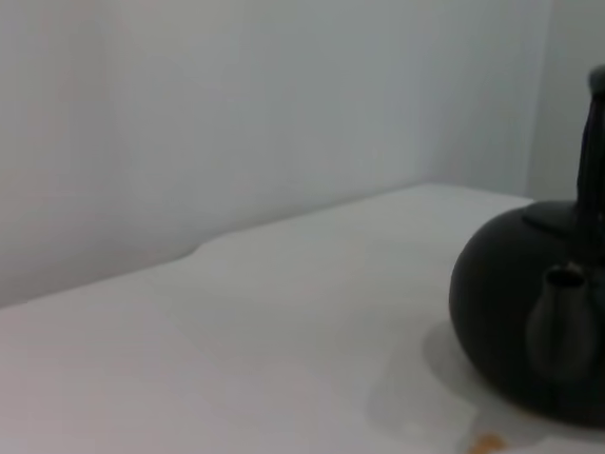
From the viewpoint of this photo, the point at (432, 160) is 80.2 cm away.
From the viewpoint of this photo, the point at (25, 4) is 41.7 cm away.
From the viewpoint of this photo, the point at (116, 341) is 41.9 cm away.
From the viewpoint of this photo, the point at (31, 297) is 48.2 cm away.
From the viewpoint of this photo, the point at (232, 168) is 58.2 cm away.
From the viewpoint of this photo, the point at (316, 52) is 61.8 cm away.
